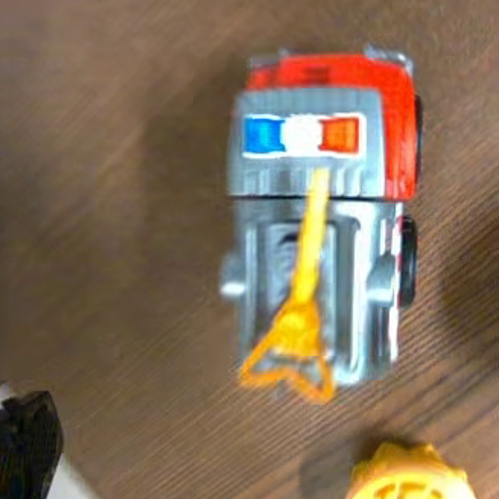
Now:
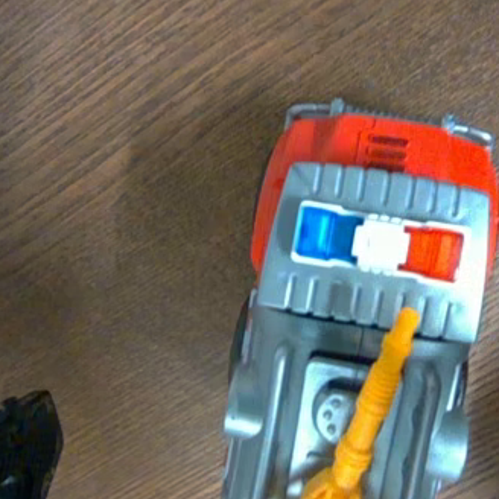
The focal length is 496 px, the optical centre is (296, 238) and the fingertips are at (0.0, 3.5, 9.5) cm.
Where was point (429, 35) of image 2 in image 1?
out of view
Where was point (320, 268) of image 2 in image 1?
[265, 160]
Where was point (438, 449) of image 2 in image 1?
[375, 279]
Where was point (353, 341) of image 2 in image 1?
[298, 209]
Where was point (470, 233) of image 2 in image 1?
[366, 117]
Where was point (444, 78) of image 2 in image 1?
[378, 21]
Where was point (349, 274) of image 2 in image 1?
[286, 161]
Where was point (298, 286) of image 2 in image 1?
[256, 177]
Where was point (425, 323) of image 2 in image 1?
[345, 187]
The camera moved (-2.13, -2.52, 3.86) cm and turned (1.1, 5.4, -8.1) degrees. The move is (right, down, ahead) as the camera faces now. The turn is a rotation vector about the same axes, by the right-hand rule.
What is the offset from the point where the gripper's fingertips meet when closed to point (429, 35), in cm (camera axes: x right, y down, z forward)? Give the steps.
Same point in image 1: out of view, so can't triangulate
Depth ≈ 15.4 cm
Right of the camera = (x - centre x) × depth / focal length = (429 - 296) × 15.4 / 496 = 4.1 cm
Down from the camera = (y - centre y) × depth / focal length = (35 - 238) × 15.4 / 496 = -6.3 cm
Offset = (right, down, depth) - fingertips = (4.1, -6.3, 15.4) - (0.0, 3.5, 9.5) = (4.1, -9.8, 5.9) cm
Is that point where the fingertips would close? no
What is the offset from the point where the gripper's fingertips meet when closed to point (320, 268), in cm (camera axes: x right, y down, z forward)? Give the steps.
Same point in image 1: (265, 160)
Lens distortion: small
Corrected for the turn = (265, 160) rotated by (-1.1, -5.4, 8.1) degrees = (229, 162)
Shift in y = 162 - 268 = -106 px
Pixels from centre = 162 - 238 = -76 px
Depth = (focal length × move down - pixels from centre × move ahead) / shift = (496 × (-2.52) - (-76) × 3.86) / (-106) = (-1249.92 - (-293.36)) / (-106) = -956.56 / (-106) = 9.0 cm
Right of the camera = (x - centre x) × depth / focal length = (320 - 296) × 9.0 / 496 = 0.4 cm
Down from the camera = (y - centre y) × depth / focal length = (268 - 238) × 9.0 / 496 = 0.5 cm
Offset = (right, down, depth) - fingertips = (0.4, 0.5, 9.0) - (0.0, 3.5, 9.5) = (0.4, -3.0, -0.5) cm
Is that point where the fingertips would close? no
